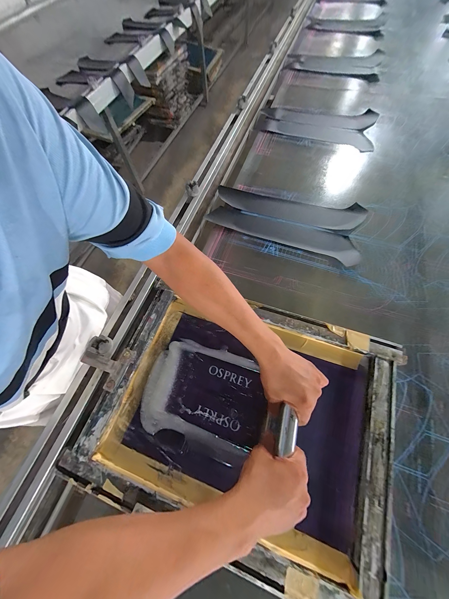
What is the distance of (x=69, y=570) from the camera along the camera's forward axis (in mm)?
173

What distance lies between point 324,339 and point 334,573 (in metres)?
0.353

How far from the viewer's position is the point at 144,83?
1.087 meters

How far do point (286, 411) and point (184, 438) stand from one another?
0.700 ft

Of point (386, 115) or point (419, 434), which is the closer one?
point (419, 434)

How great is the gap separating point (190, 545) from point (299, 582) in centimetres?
23.6

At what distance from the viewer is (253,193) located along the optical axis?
668mm

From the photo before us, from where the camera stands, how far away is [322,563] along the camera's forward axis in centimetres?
31.9

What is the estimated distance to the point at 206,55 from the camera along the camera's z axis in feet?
6.321

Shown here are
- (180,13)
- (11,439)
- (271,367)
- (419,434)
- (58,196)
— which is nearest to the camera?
(58,196)

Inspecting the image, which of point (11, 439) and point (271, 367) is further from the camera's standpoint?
point (11, 439)

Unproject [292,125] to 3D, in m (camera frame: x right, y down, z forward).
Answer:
(0.266, -0.679, 0.822)

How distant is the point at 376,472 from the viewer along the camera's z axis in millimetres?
345

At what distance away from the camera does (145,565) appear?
0.186 meters

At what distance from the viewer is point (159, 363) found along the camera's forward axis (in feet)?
1.505

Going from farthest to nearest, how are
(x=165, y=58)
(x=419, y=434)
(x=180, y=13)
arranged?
(x=165, y=58)
(x=180, y=13)
(x=419, y=434)

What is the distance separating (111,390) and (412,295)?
2.312ft

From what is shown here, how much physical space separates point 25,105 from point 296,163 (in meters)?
0.812

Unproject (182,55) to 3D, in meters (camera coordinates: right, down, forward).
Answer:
(-0.344, -2.013, 1.735)

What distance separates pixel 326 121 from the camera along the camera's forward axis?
813 mm

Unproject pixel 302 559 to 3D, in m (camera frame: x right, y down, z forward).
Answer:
(0.119, 0.397, 0.321)

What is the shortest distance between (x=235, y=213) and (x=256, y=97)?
0.672 m

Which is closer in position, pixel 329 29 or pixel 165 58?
pixel 329 29
